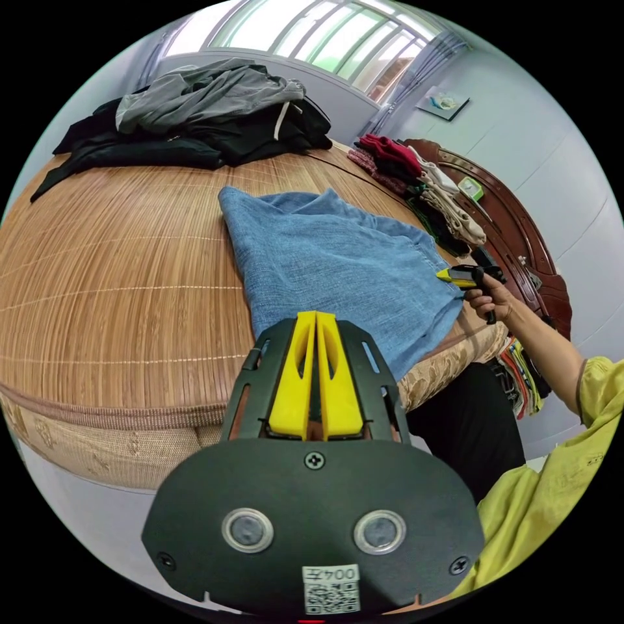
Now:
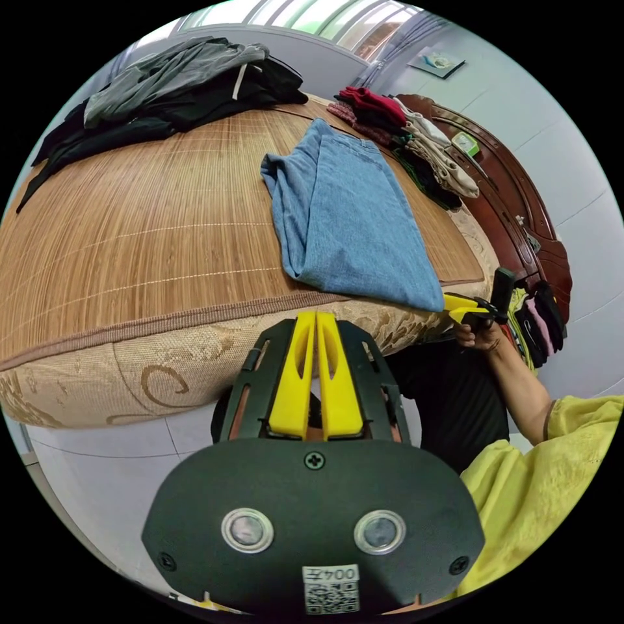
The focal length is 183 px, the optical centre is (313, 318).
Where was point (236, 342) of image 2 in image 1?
hidden
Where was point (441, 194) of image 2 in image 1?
[452, 243]
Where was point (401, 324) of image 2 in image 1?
[441, 379]
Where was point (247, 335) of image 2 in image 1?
hidden
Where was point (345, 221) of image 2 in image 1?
[402, 291]
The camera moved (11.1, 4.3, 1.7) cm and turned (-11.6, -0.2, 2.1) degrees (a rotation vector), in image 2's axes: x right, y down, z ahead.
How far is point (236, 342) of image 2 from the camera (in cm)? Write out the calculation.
Same point in image 1: hidden, so can't triangulate
Depth ≈ 18.0 cm
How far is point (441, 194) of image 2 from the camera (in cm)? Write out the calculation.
Same point in image 1: (452, 243)
Lens distortion: too large to triangulate
Depth ≈ 73.0 cm
